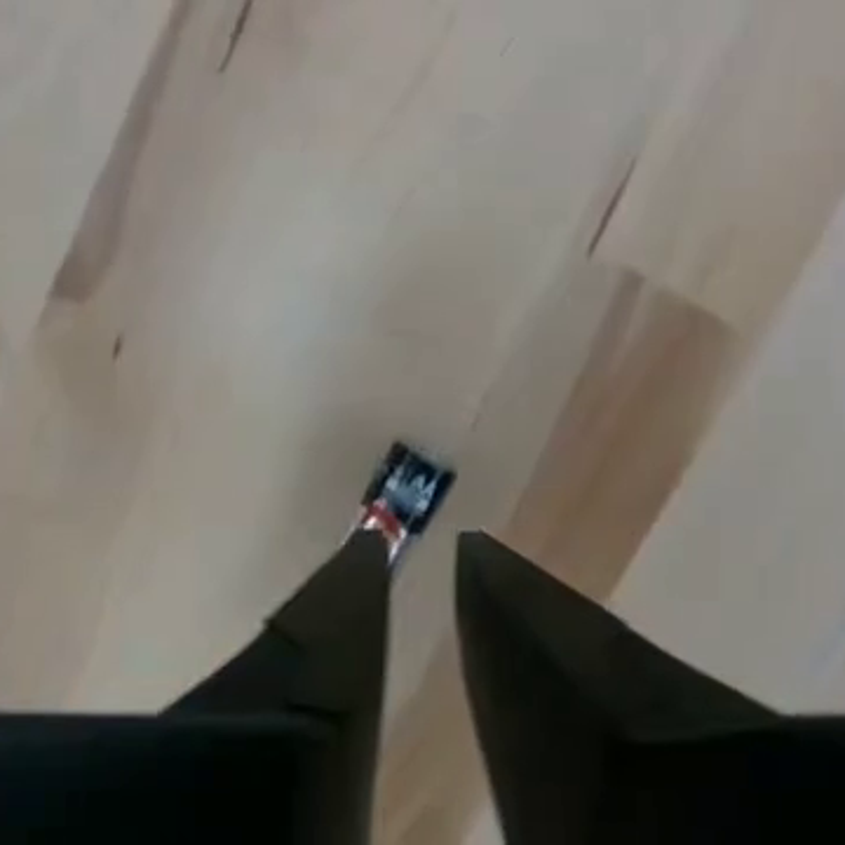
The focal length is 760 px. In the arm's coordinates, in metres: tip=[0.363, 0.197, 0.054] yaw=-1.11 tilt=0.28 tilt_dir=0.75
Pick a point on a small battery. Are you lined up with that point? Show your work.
Small battery: pixel (400, 491)
Where the gripper would land: (422, 509)
Error right in the image: about -0.005 m
Error up in the image: about 0.004 m
Image right, in the arm's axes = (cos(yaw), sin(yaw)) = (cos(-1.11), sin(-1.11)) = (0.445, -0.896)
Image up, in the arm's axes = (-sin(yaw), cos(yaw)) = (0.896, 0.445)
Move = error right * image right + error up * image up = -0.005 * (0.445, -0.896) + 0.004 * (0.896, 0.445) = (0.001, 0.006) m
Target = tip + move = (0.363, 0.197) + (0.001, 0.006) = (0.364, 0.203) m
Distance to move = sqrt(0.001^2 + 0.006^2) = 0.006 m
Lined up (within 0.02 m)? 0.006 < 0.02, so yes
